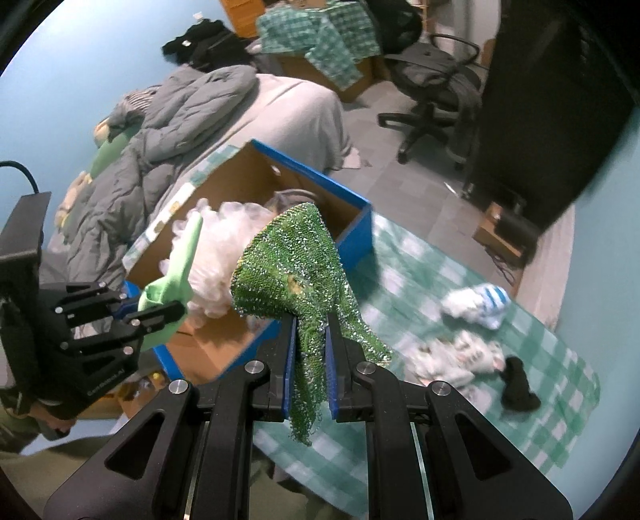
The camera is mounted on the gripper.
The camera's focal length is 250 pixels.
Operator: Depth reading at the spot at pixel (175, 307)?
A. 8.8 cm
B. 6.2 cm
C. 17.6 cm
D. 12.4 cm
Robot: C.
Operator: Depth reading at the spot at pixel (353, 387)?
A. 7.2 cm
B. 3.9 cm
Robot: A.
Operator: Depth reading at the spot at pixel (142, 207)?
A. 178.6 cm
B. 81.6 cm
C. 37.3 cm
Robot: B.
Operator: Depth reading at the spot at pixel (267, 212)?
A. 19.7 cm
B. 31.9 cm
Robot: B.
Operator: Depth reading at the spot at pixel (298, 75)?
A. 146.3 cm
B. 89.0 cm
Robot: A.
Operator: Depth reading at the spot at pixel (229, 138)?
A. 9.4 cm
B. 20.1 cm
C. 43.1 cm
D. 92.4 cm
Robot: D.
